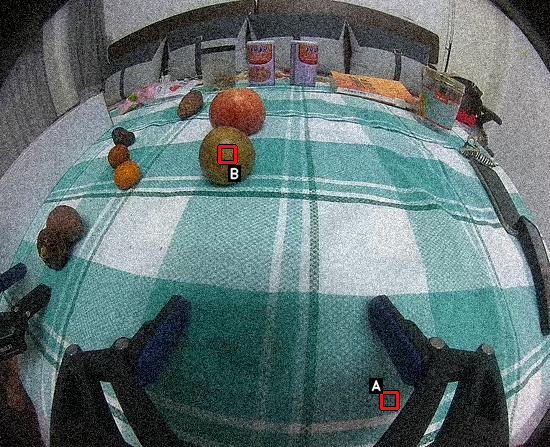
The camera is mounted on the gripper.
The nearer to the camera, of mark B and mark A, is mark A.
